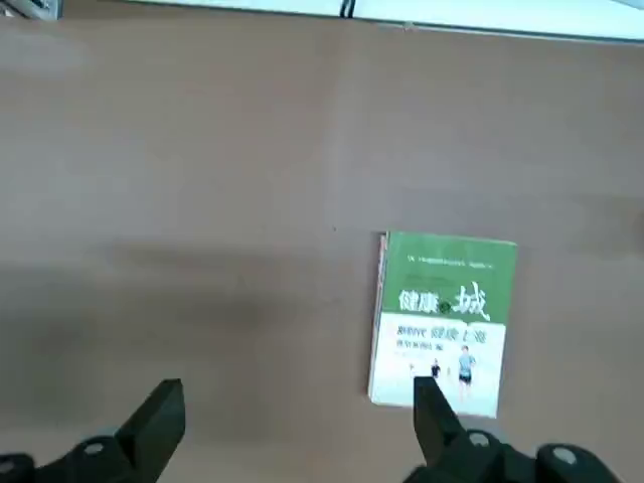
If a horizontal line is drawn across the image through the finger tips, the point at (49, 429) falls below it.
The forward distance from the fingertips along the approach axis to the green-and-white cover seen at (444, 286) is 14.6 inches.
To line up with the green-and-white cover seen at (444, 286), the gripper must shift right.
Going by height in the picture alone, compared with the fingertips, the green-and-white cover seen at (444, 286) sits higher.
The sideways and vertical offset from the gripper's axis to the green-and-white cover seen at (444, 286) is 6.7 inches to the right and 1.9 inches down.
